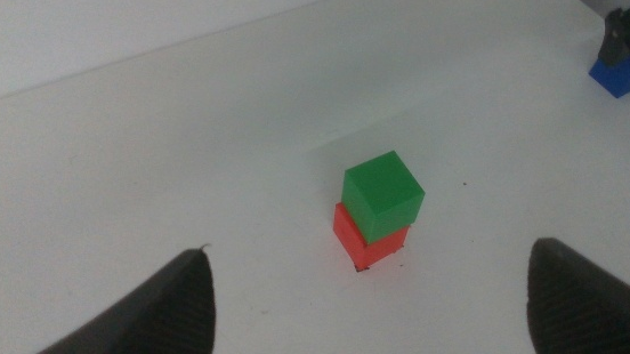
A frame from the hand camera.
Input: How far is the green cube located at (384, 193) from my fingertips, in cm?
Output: 30.5 centimeters
